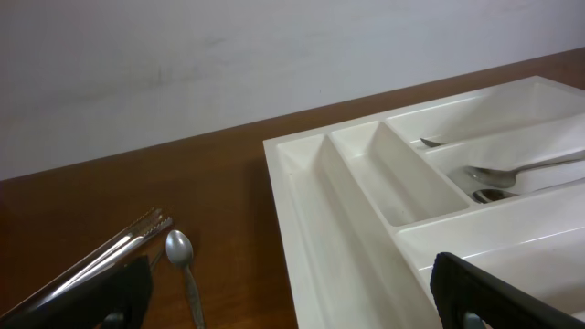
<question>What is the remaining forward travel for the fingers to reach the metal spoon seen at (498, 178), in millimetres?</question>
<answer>approx. 235 millimetres</answer>
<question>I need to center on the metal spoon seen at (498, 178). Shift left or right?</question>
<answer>right</answer>
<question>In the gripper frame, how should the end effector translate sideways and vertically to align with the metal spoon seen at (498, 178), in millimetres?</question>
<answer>243 millimetres right, 95 millimetres down</answer>
